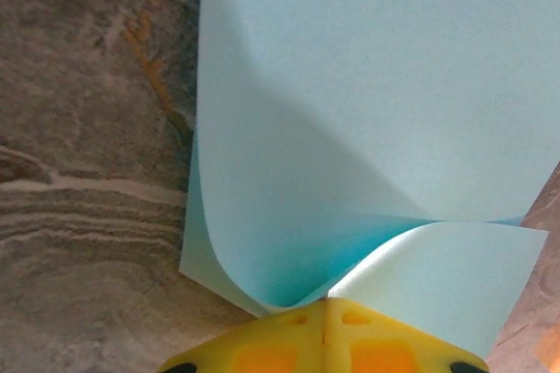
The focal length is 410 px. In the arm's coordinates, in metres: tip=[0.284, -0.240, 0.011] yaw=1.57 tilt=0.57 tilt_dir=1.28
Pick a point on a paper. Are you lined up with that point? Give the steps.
Paper: at (392, 75)
Spot straight below the gripper: (317, 318)
Offset right in the picture: about 0.015 m
Offset up in the picture: about 0.055 m
Picture right, in the arm's axes = (cos(yaw), sin(yaw)) = (cos(1.57), sin(1.57)) = (0.001, 1.000)
Picture up, in the arm's axes = (-sin(yaw), cos(yaw)) = (-1.000, 0.001)
Move = offset right * picture right + offset up * picture up = 0.015 * (0.001, 1.000) + 0.055 * (-1.000, 0.001) = (-0.055, 0.015) m
Goal = tip + move = (0.284, -0.240) + (-0.055, 0.015) = (0.229, -0.225) m
Length of the move = sqrt((-0.055)^2 + 0.015^2) = 0.057 m
Lined up (within 0.02 m)? 0.057 >= 0.02, so no
